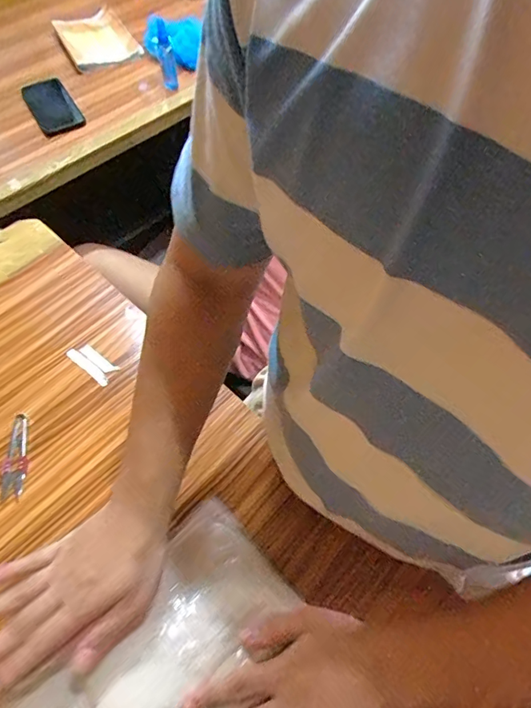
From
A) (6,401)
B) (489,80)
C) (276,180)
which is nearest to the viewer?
(489,80)

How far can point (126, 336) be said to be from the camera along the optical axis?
616 millimetres

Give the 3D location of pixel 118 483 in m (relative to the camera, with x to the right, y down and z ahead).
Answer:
(-0.136, 0.119, 0.419)

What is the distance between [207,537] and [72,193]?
69.5 cm

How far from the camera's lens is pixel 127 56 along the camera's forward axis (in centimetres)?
98.0

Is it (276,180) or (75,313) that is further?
(75,313)

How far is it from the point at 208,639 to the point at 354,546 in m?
0.171

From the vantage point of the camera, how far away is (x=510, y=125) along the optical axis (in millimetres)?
160

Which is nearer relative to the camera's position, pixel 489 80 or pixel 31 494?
pixel 489 80

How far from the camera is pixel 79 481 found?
0.516 meters

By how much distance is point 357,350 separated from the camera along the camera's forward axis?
0.256 meters

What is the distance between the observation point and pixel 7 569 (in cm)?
40.7

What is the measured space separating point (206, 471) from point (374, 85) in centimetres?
43.2

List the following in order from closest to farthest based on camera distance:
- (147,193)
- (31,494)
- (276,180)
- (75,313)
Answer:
(276,180) < (31,494) < (75,313) < (147,193)

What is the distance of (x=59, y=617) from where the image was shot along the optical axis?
0.377 metres

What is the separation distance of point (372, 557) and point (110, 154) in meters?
0.823

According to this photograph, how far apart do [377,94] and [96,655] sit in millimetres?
445

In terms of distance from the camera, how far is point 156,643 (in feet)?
1.345

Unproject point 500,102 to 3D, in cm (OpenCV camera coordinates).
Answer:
(8.2, -8.7, 15.7)

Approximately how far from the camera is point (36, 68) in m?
0.956

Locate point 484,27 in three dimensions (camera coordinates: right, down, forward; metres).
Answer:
(0.074, -0.110, 0.152)

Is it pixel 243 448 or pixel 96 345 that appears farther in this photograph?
pixel 96 345

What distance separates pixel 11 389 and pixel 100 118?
56.4 cm
